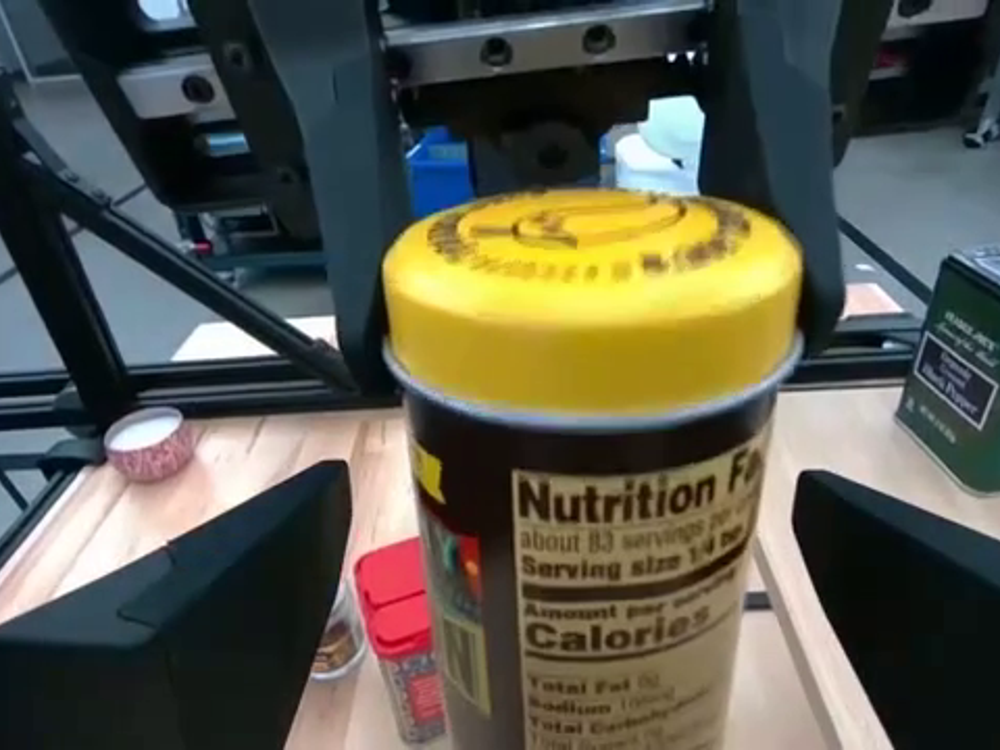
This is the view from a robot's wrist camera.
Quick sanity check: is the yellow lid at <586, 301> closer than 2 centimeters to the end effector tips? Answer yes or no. No.
